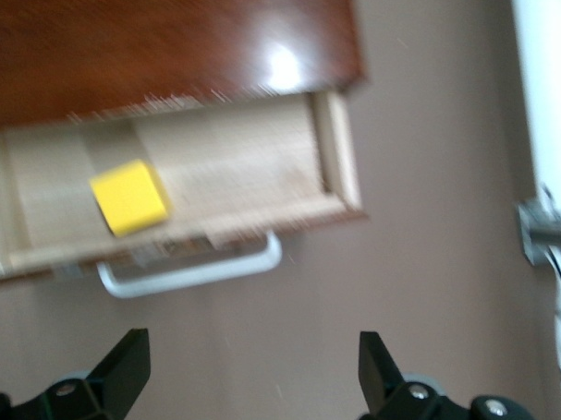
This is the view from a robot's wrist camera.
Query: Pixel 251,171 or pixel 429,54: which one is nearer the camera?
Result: Pixel 251,171
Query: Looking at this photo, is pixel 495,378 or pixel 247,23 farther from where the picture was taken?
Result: Pixel 495,378
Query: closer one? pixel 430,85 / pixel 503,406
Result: Pixel 503,406
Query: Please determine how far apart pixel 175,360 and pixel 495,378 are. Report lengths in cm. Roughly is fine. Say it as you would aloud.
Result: Fifty centimetres
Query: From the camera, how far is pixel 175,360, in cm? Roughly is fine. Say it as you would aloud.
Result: Forty-nine centimetres
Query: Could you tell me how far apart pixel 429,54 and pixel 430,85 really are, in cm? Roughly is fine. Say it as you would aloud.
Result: Five centimetres
